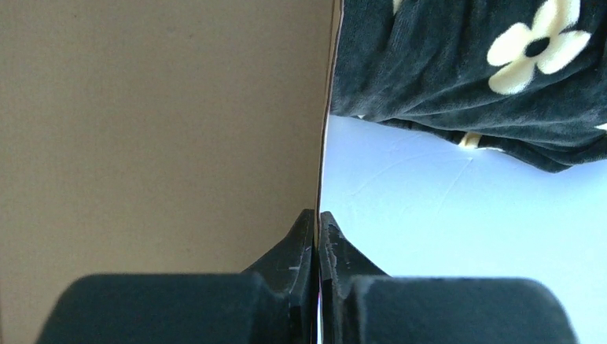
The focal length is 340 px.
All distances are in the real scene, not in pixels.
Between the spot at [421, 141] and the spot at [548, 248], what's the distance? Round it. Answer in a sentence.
It comes to 0.25 m.

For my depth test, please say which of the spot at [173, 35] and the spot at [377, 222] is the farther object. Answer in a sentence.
The spot at [377, 222] is the more distant one.

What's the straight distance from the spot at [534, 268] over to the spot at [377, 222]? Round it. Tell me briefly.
Somewhere around 0.25 m.

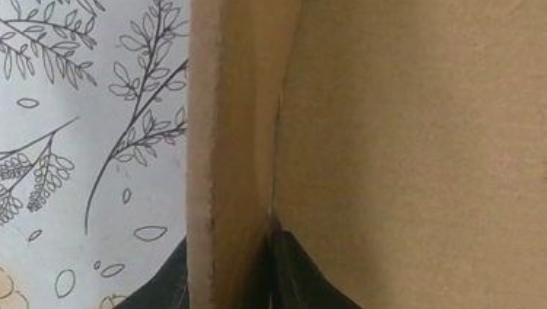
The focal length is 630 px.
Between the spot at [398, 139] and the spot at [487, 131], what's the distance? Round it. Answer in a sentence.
It comes to 0.02 m.

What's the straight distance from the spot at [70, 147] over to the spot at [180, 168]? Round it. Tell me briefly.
Somewhere around 0.03 m.

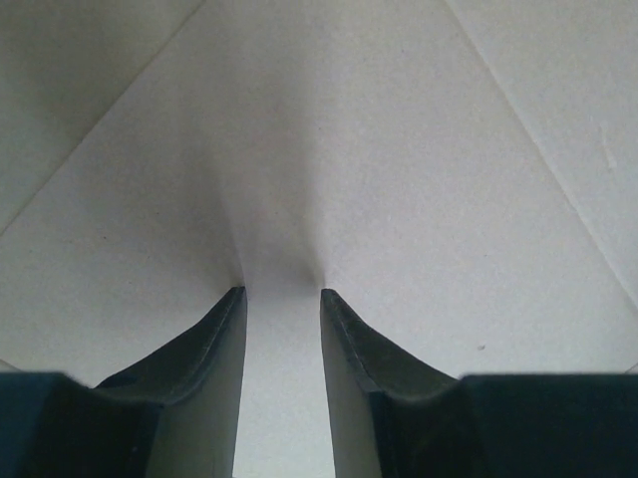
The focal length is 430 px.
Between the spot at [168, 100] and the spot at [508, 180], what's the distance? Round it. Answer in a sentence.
It comes to 0.12 m.

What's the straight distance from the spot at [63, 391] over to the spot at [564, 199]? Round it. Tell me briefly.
Somewhere around 0.17 m.

